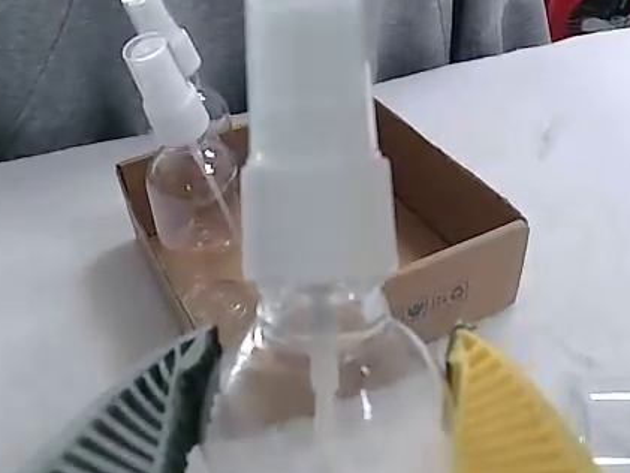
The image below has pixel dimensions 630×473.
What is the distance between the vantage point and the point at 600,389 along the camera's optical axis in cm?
34.8

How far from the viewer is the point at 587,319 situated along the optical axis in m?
0.38

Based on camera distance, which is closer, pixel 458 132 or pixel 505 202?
pixel 505 202

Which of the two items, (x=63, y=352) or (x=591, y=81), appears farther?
(x=591, y=81)

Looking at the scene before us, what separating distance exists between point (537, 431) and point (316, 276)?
0.04 m

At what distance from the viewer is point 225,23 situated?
53.4cm

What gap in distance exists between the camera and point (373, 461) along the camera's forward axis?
11.0 centimetres

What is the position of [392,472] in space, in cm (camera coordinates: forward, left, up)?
(11.1, -1.2, -3.8)

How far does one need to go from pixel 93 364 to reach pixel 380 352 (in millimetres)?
307

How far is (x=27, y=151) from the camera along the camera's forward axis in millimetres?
585

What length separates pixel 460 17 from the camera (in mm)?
620

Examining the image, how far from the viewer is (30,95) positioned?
0.55 metres

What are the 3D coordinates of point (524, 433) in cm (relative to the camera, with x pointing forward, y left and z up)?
(9.5, -2.9, -2.7)

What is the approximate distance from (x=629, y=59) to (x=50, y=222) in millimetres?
498

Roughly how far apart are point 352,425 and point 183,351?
0.03m

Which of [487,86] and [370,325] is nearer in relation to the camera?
[370,325]

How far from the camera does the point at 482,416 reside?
3.88 inches

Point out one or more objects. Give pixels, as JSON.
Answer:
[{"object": "clear bottle", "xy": [319, 368]}]
